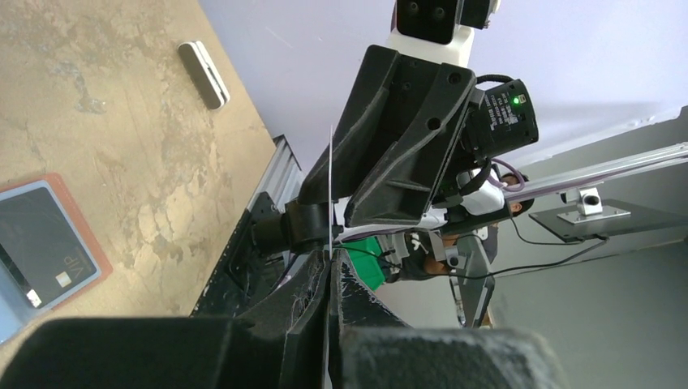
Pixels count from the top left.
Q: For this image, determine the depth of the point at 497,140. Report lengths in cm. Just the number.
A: 28.8
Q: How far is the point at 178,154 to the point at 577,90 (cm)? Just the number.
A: 79.6
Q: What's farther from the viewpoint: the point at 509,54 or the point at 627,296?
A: point at 627,296
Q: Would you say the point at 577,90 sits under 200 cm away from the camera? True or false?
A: true
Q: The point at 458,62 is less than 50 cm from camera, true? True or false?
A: true
